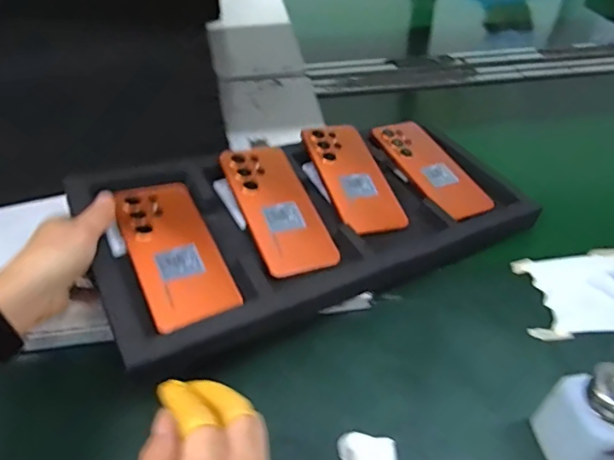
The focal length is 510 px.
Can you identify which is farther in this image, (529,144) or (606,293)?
(529,144)

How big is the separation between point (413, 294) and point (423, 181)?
15.7cm

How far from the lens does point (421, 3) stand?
1.307 metres

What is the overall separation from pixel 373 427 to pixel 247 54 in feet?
2.611

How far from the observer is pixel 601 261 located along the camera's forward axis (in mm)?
551

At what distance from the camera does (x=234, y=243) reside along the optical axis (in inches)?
19.75

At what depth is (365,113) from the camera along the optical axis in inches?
31.97

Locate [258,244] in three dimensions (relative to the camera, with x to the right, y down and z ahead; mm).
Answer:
(-48, 14, 500)

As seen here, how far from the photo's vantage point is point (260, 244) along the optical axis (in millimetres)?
499

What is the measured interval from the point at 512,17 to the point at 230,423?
5.845 feet

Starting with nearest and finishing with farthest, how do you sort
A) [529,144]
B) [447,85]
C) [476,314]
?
[476,314] → [529,144] → [447,85]

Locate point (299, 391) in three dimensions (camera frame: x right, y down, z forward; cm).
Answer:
(-0.6, 14.4, 45.2)

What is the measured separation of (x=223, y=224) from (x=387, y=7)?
1004 mm

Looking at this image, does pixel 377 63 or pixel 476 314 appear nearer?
pixel 476 314

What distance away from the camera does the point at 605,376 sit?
35.1 centimetres

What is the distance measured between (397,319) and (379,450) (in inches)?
5.41

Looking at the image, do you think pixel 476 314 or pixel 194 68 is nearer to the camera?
pixel 476 314

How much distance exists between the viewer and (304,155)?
0.634 metres

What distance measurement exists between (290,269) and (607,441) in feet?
0.927

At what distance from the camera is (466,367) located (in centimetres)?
47.4

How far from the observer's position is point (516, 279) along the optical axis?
1.770ft

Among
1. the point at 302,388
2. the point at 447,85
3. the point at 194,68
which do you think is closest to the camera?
the point at 302,388

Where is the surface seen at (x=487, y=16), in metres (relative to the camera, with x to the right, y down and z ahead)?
(0.612, -0.725, 1.719)
